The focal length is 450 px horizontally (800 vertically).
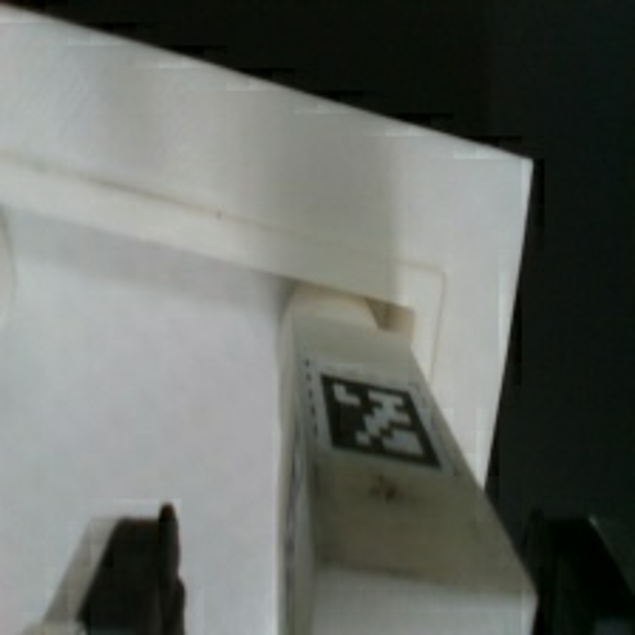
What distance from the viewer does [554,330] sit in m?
0.159

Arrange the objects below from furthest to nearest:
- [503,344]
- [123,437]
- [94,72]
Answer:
[123,437] → [503,344] → [94,72]

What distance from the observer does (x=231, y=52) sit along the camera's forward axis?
0.134 meters

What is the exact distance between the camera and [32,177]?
10.9 centimetres

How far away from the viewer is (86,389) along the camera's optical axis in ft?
0.471

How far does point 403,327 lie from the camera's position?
124 mm

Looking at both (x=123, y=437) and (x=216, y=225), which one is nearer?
(x=216, y=225)

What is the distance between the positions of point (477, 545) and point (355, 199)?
62mm

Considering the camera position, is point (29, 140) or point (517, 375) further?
point (517, 375)

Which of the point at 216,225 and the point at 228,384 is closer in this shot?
the point at 216,225

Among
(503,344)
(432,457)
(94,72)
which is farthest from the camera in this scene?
(503,344)

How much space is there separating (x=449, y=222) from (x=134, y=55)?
81 millimetres

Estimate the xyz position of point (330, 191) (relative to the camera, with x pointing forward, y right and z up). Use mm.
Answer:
(115, 2, 18)

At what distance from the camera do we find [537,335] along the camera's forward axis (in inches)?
6.24

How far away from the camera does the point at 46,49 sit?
0.340ft

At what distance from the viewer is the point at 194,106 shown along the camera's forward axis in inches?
4.25

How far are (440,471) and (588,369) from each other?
0.373 ft

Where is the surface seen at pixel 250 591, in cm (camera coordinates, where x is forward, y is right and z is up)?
(16.0, -2.5, -5.6)

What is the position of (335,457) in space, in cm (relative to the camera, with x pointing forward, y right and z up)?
(7.5, 0.2, -1.4)

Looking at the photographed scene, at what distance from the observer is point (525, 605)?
0.062 meters

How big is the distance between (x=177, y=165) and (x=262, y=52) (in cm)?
3.8

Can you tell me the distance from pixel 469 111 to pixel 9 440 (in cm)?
15.9

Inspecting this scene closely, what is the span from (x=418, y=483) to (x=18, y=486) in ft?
0.449
